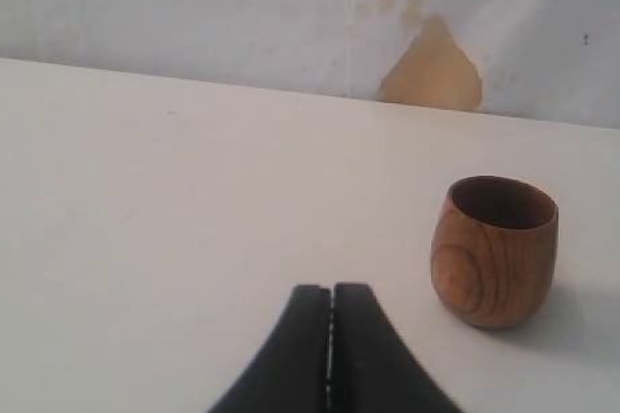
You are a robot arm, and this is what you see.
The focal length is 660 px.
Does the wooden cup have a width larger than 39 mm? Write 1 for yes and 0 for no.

1

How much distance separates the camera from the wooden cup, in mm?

303 mm

